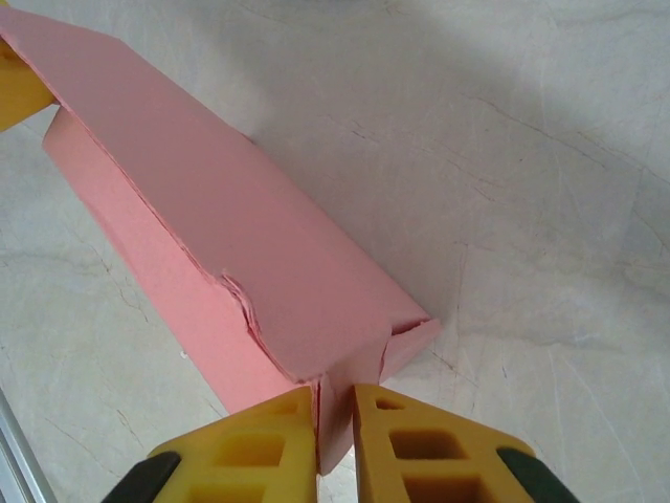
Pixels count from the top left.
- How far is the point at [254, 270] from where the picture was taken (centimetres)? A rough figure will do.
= 9
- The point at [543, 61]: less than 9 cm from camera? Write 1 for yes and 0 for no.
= 0
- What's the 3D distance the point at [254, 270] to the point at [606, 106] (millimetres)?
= 173
